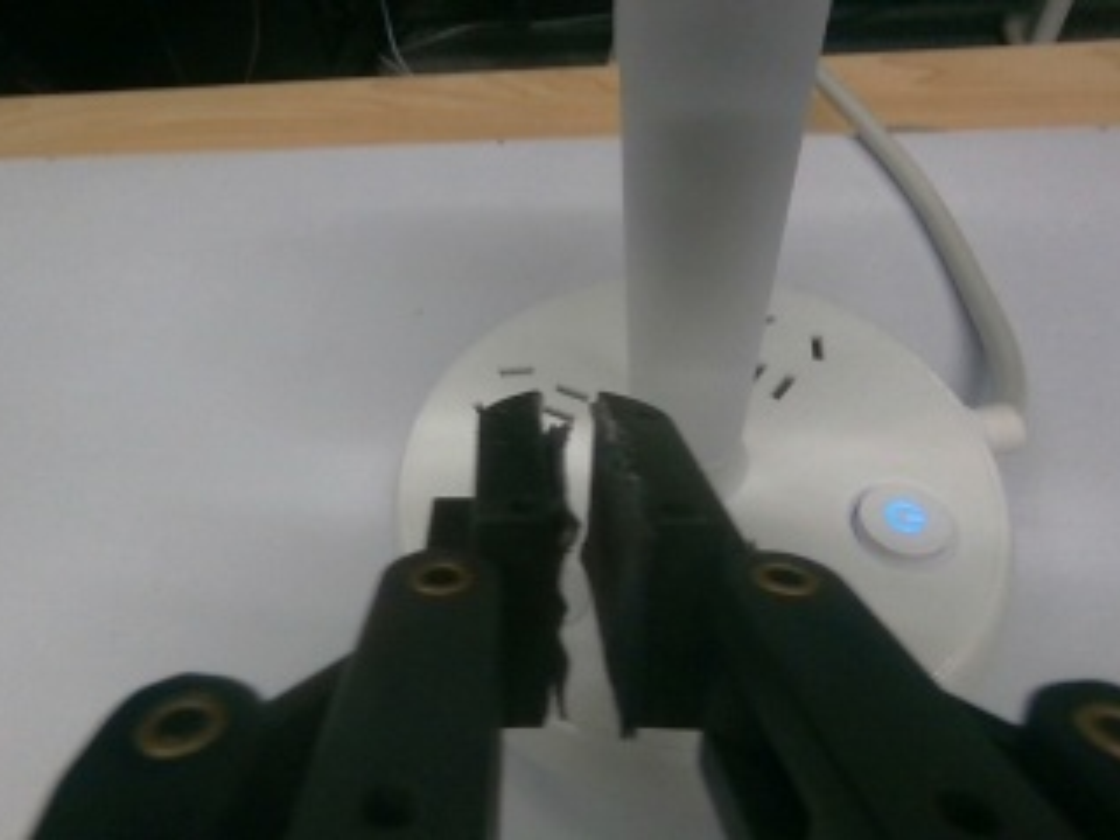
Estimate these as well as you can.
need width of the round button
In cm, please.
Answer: 1.6 cm
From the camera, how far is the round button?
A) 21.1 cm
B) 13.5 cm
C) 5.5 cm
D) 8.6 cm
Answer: B)
